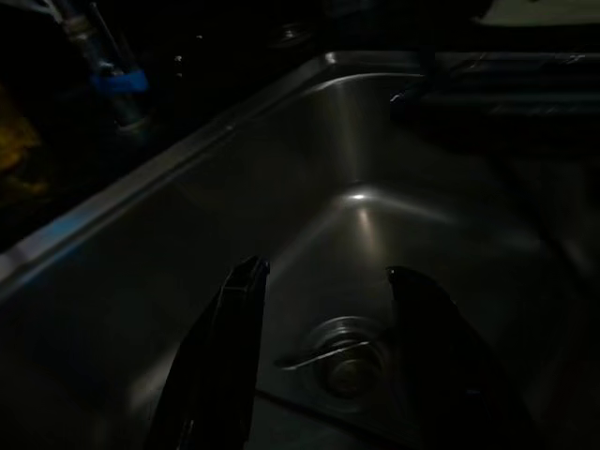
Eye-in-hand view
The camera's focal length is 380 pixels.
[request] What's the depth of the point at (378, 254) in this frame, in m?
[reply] About 0.489m
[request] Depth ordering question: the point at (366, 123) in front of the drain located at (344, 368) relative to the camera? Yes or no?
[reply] No
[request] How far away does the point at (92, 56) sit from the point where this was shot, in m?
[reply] About 0.344m
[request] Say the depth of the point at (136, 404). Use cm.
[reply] About 38.9cm
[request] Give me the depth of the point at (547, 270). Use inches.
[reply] About 16.5in
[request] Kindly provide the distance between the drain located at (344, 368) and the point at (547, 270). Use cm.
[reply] About 25.0cm
